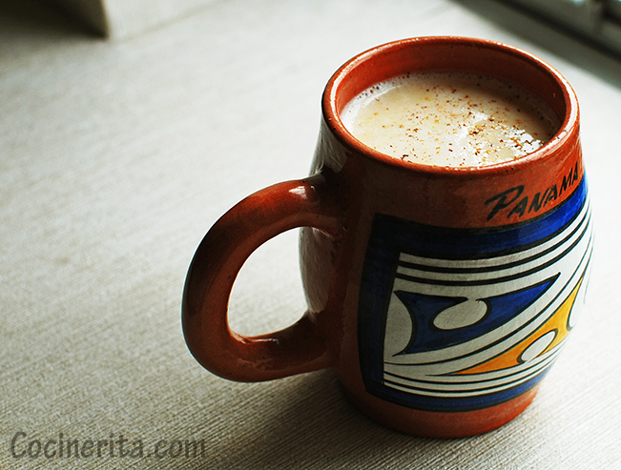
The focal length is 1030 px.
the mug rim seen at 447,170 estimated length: 80 millimetres
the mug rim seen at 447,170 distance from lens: 302 millimetres
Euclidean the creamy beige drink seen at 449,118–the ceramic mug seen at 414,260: 58 millimetres
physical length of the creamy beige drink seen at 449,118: 73 millimetres
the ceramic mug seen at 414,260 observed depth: 316 millimetres
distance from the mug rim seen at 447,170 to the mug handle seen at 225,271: 76 millimetres
